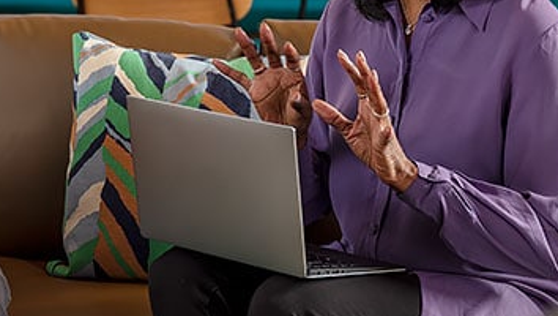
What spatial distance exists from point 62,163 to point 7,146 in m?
0.10

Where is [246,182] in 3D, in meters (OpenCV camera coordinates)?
(-0.04, 0.03, 2.17)

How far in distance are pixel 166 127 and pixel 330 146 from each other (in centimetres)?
26

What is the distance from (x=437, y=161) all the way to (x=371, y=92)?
0.24 metres

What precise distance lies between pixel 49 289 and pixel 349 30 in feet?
2.18

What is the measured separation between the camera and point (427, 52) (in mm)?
2269

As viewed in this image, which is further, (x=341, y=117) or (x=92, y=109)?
(x=92, y=109)

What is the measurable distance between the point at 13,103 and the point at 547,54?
1002 mm

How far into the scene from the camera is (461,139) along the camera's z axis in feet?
7.26

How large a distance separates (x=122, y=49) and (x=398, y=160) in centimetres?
76

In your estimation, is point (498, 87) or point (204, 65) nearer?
point (498, 87)

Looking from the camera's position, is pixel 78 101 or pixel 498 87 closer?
pixel 498 87

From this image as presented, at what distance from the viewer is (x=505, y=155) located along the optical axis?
2198 mm

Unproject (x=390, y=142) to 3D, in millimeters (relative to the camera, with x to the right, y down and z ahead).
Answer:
(142, -19, 2054)

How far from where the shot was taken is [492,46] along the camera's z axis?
2215mm

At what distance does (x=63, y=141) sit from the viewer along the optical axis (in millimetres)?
2726

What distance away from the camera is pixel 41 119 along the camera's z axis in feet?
8.96

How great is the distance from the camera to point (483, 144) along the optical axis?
2206 millimetres

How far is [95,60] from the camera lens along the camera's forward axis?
266cm

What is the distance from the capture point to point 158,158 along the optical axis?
90.6 inches

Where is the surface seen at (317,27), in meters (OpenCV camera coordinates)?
(0.06, -0.21, 2.55)
